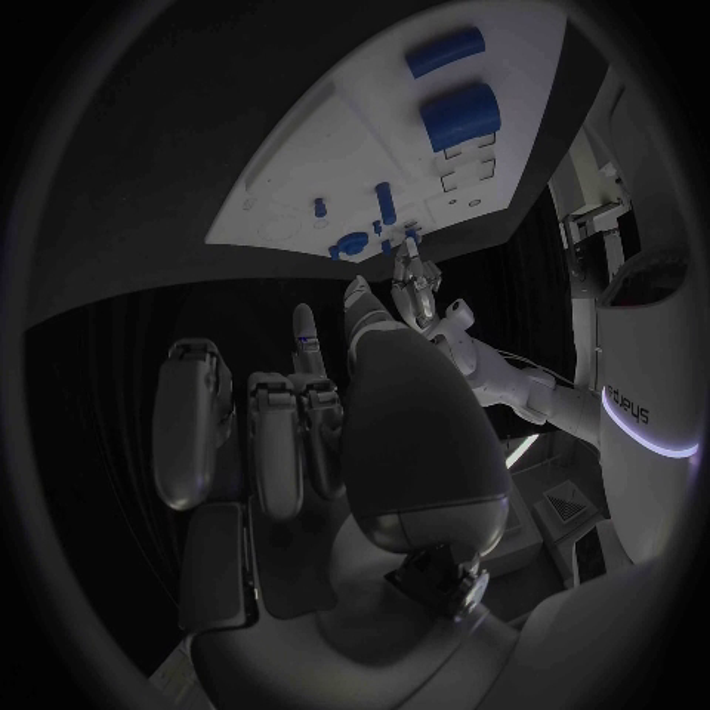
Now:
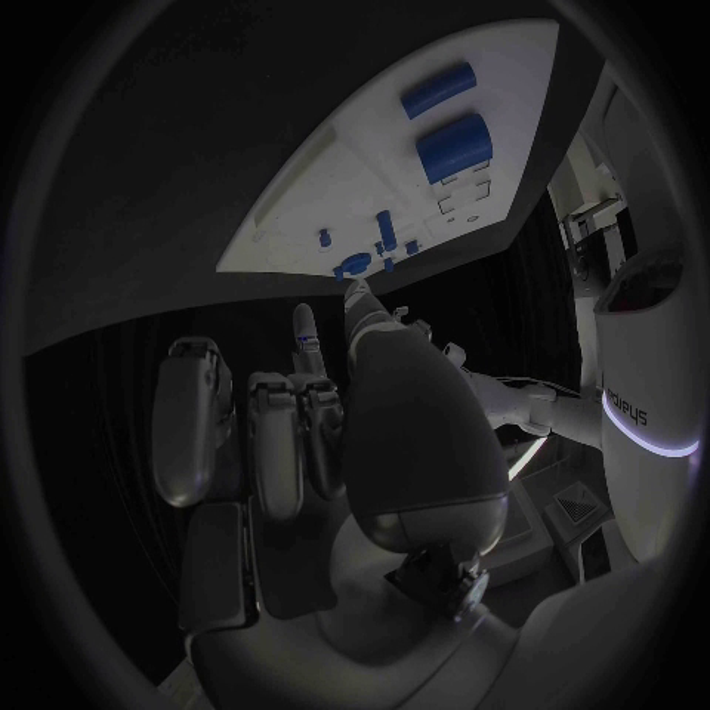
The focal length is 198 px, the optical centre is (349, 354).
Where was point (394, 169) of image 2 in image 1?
[396, 137]
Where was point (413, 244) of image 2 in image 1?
[413, 226]
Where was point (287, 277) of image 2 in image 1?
[280, 254]
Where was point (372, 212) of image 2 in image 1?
[370, 183]
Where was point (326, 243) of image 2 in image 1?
[321, 213]
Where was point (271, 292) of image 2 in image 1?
[263, 270]
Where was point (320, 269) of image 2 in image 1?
[315, 248]
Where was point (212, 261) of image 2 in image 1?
[201, 231]
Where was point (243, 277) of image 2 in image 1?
[234, 251]
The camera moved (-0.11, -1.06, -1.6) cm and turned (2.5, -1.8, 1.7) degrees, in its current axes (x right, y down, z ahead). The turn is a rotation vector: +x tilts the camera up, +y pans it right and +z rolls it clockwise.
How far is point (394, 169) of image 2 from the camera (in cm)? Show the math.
Same point in image 1: (396, 137)
Lens distortion: too large to triangulate
Depth by eye ≈ 16.1 cm
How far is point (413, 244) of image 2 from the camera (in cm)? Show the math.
Same point in image 1: (413, 226)
Lens distortion: too large to triangulate
Depth by eye ≈ 34.2 cm
